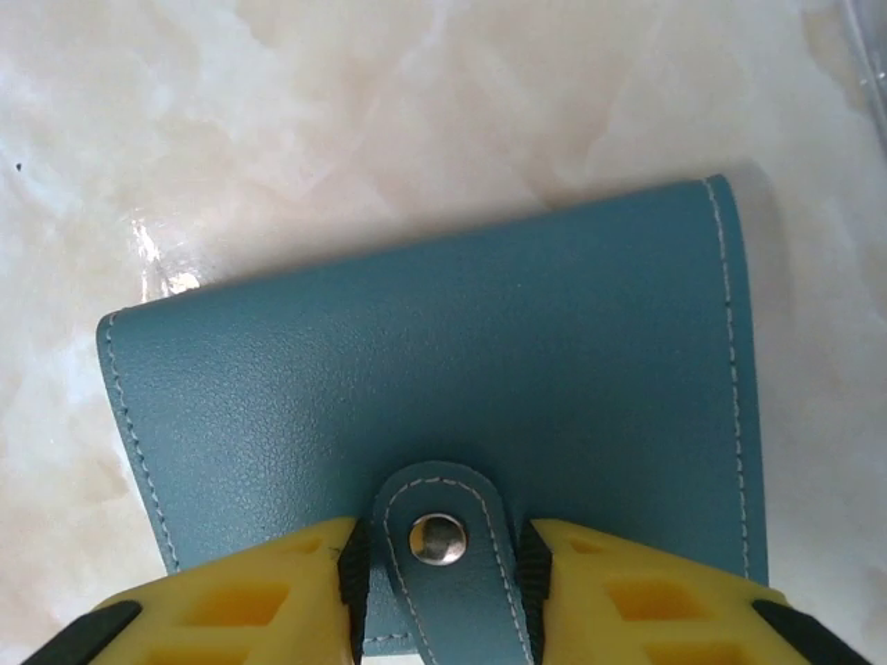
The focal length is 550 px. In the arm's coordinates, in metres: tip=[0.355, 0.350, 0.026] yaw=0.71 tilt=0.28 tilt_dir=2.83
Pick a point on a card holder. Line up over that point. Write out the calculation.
Card holder: pixel (444, 360)
Going straight down, the gripper lands at: (447, 544)
Offset right in the image: about 0.000 m
Offset up in the image: about 0.033 m
Image right, in the arm's axes = (cos(yaw), sin(yaw)) = (cos(0.71), sin(0.71)) = (0.758, 0.652)
Image up, in the arm's axes = (-sin(yaw), cos(yaw)) = (-0.652, 0.758)
Move = offset right * image right + offset up * image up = 0.000 * (0.758, 0.652) + 0.033 * (-0.652, 0.758) = (-0.022, 0.025) m
New position = tip + move = (0.355, 0.350) + (-0.022, 0.025) = (0.333, 0.375) m
Length of the move = sqrt((-0.022)^2 + 0.025^2) = 0.033 m
Lined up to begin with (within 0.02 m)? 0.033 >= 0.02, so no
